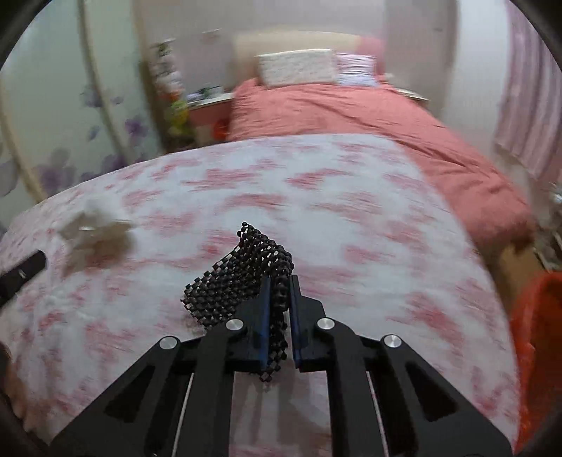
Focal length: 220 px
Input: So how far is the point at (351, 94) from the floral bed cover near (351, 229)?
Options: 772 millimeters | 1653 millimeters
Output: 1653 millimeters
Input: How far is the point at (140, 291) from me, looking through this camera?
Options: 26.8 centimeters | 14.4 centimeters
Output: 14.4 centimeters
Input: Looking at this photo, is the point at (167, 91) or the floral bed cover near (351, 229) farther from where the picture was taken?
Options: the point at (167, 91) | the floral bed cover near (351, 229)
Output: the point at (167, 91)
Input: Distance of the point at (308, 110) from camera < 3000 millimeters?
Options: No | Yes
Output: Yes
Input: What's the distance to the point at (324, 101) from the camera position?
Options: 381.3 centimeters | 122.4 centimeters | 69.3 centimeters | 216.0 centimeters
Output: 122.4 centimeters
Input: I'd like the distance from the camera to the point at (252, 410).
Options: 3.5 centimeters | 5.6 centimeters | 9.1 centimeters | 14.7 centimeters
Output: 9.1 centimeters
